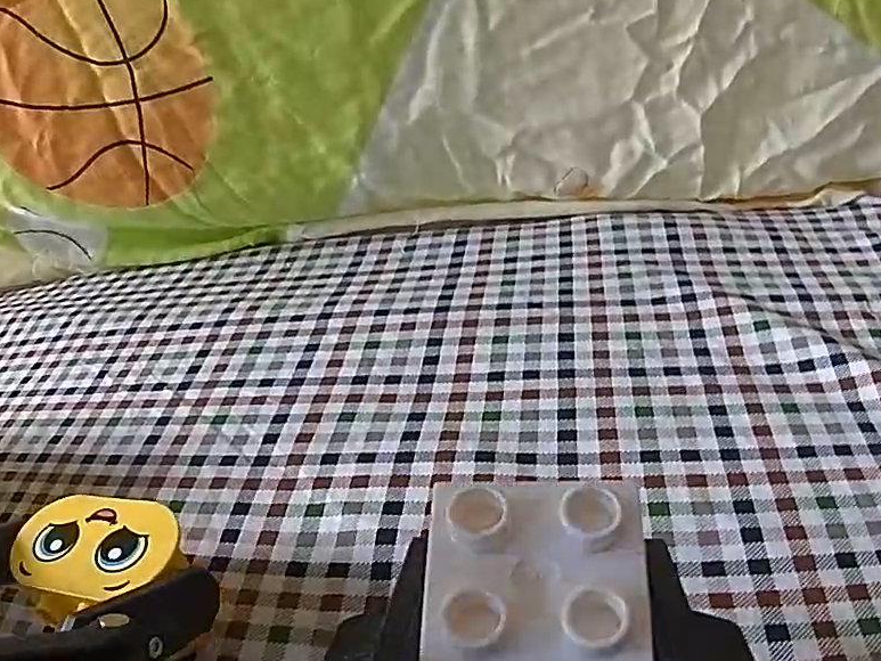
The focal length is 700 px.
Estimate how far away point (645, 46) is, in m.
0.324
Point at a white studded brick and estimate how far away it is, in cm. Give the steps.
Location: (537, 592)
Endpoints: (423, 607), (649, 607)
Size in pixels = 649 - 423 = 226 px
Real size ≈ 3.1 cm
Depth = focal length · real size / size in pixels = 700 · 3.1 / 226 = 9.6 cm
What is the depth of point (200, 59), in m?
0.300
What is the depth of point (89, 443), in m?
0.253
